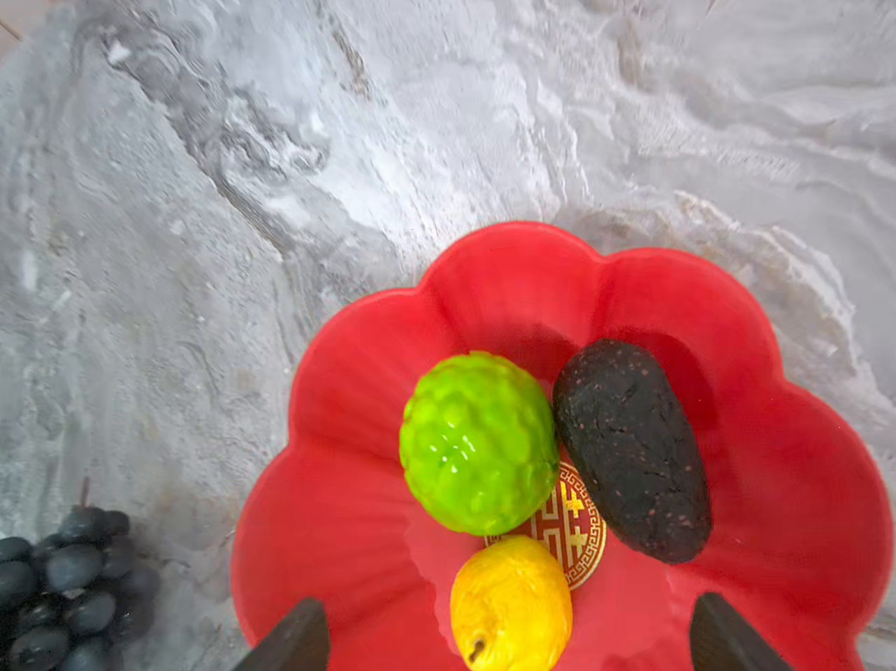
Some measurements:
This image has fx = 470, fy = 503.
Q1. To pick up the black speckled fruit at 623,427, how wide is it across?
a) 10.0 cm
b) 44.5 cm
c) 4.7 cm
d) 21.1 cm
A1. c)

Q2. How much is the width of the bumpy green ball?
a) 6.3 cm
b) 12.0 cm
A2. a)

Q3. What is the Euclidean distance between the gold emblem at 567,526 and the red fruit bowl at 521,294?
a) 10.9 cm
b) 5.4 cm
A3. a)

